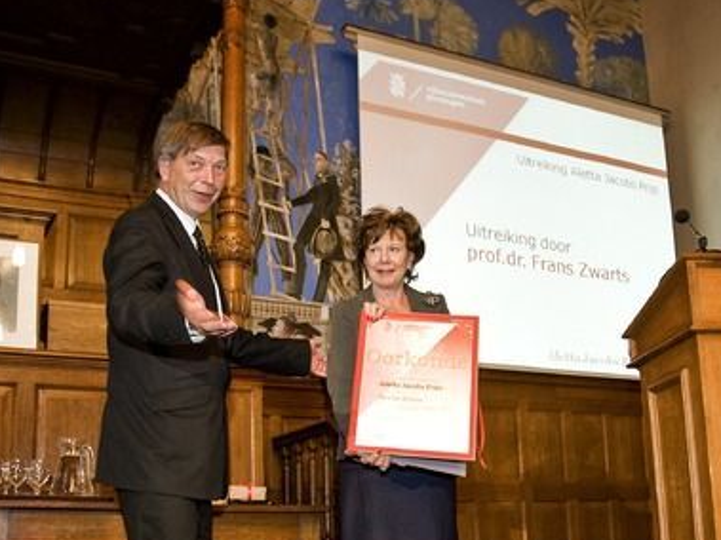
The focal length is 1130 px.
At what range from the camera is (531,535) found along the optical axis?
21.1 ft

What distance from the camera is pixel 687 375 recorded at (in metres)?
2.73

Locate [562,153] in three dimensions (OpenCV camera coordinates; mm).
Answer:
(1326, -770, 7380)

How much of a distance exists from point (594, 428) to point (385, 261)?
4012 millimetres

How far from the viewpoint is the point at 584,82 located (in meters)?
8.03

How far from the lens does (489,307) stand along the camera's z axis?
6756 millimetres

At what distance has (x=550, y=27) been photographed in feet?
26.3

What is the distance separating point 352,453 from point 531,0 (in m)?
5.58

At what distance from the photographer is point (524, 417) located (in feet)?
21.9

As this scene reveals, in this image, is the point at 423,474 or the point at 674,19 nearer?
the point at 423,474

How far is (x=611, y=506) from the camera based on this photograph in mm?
6753

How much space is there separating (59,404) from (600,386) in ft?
11.3

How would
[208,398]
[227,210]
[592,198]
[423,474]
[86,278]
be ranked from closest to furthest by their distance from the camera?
1. [208,398]
2. [423,474]
3. [227,210]
4. [86,278]
5. [592,198]

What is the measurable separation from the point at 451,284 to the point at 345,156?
1.00 m

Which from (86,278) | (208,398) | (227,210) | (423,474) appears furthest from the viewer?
(86,278)

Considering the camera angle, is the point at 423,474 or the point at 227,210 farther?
the point at 227,210

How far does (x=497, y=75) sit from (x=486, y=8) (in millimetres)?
690

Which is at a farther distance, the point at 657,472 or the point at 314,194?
the point at 314,194

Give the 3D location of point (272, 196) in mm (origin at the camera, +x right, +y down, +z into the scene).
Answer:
(-497, -419, 6533)

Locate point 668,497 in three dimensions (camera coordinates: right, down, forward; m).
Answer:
(0.81, 0.60, 2.94)

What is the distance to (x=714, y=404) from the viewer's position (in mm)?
2611

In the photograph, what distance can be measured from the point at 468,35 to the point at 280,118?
1.66 m

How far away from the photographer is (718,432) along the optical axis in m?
2.60
